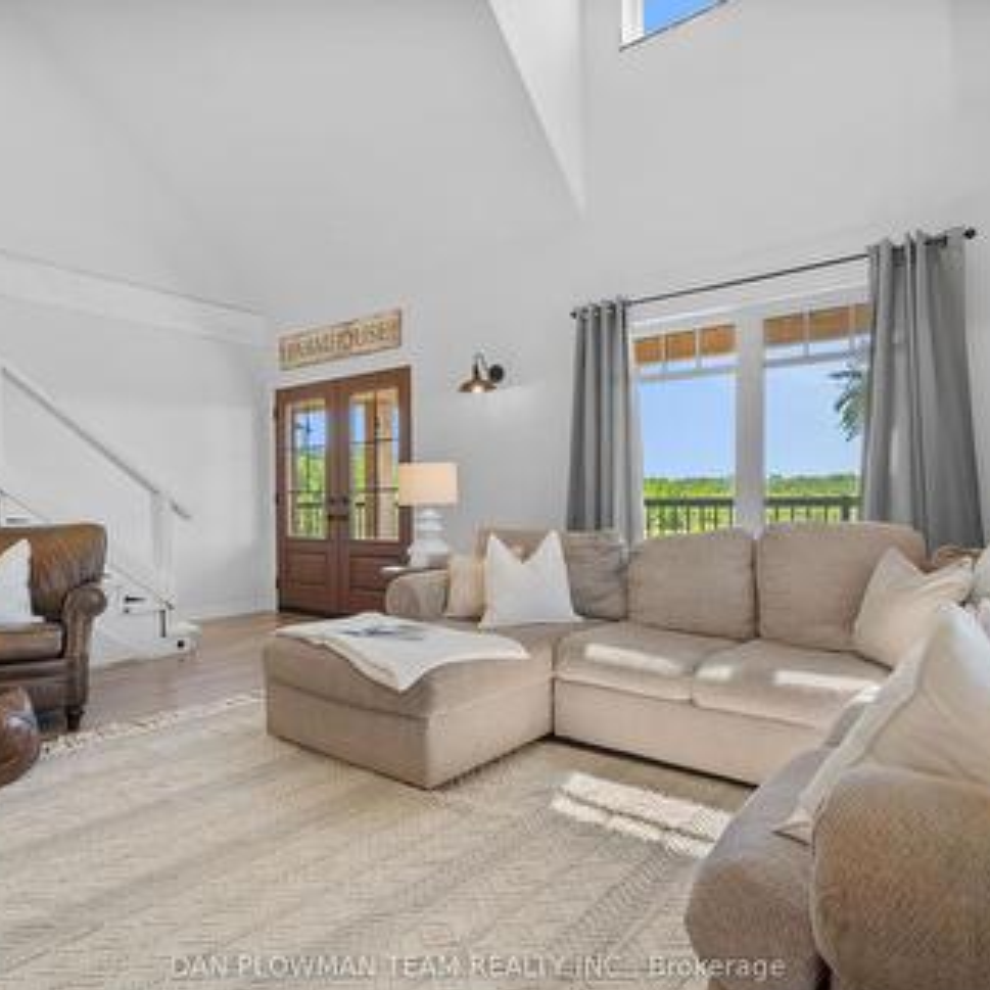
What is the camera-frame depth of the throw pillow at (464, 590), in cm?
354.1
